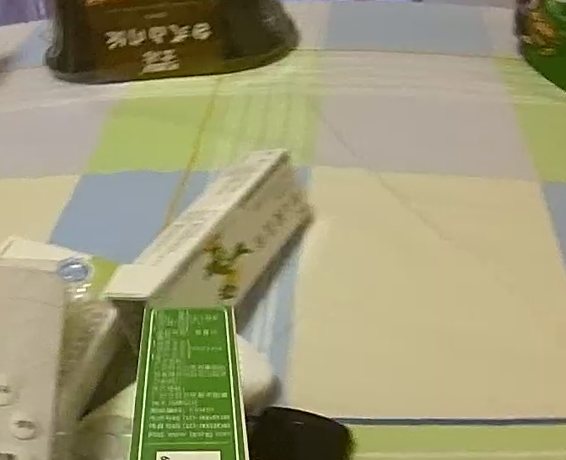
point <263, 164> distance from lens: 12.5 inches.
depth at point <538, 451>: 9.4 inches.
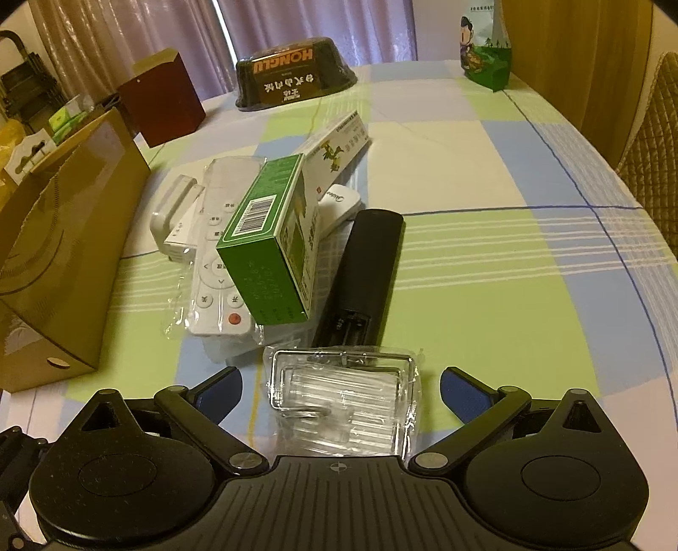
point <253, 115> distance from lens: 17.4 inches.
depth at point <273, 253>: 5.5 inches.
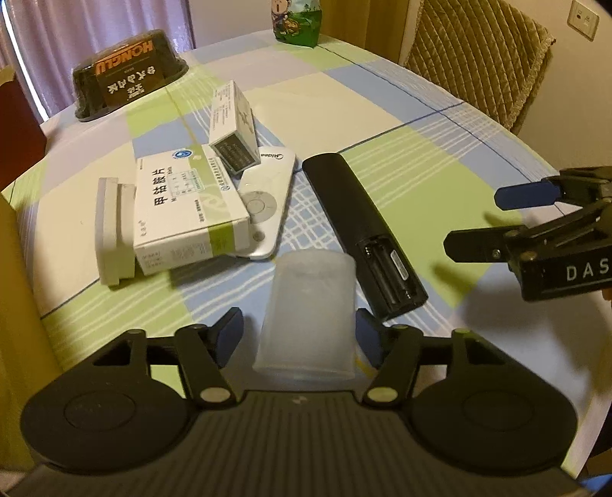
point <288, 71> distance from lens: 14.9 inches.
depth at point <375, 30>: 27.4 inches.
